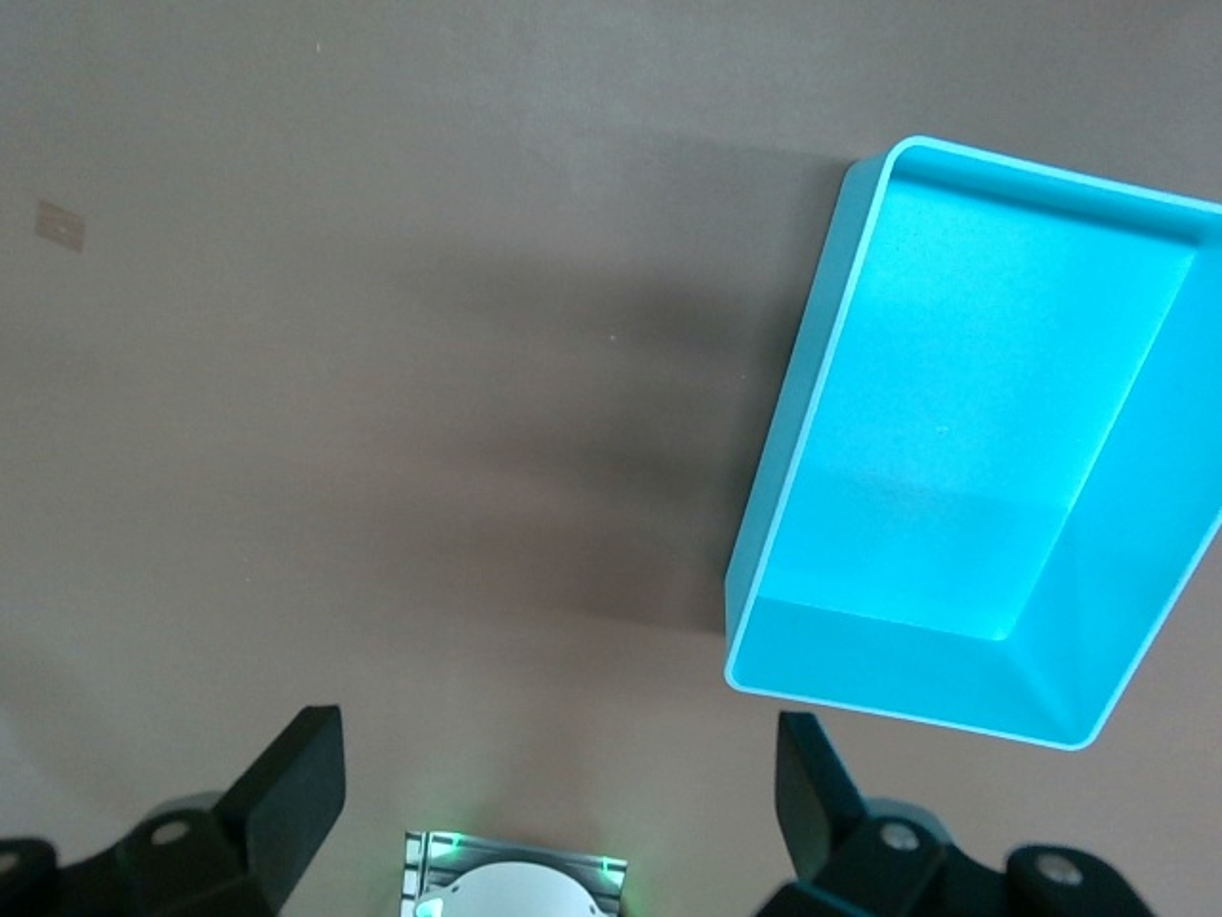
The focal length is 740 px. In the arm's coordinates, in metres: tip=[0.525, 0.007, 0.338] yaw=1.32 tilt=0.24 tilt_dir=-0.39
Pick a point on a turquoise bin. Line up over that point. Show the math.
Turquoise bin: pixel (982, 516)
Where the gripper would land: (611, 370)
Error right in the image ~ 0.258 m
Error up in the image ~ -0.103 m
Image right, in the arm's axes = (cos(yaw), sin(yaw)) = (cos(1.32), sin(1.32)) = (0.248, 0.969)
Image up, in the arm's axes = (-sin(yaw), cos(yaw)) = (-0.969, 0.248)
Move = error right * image right + error up * image up = 0.258 * (0.248, 0.969) + (-0.103) * (-0.969, 0.248) = (0.164, 0.224) m
Target = tip + move = (0.525, 0.007) + (0.164, 0.224) = (0.689, 0.231) m
Distance to move = sqrt(0.164**2 + 0.224**2) = 0.278 m
Already lined up (within 0.02 m)? 0.278 >= 0.02, so no
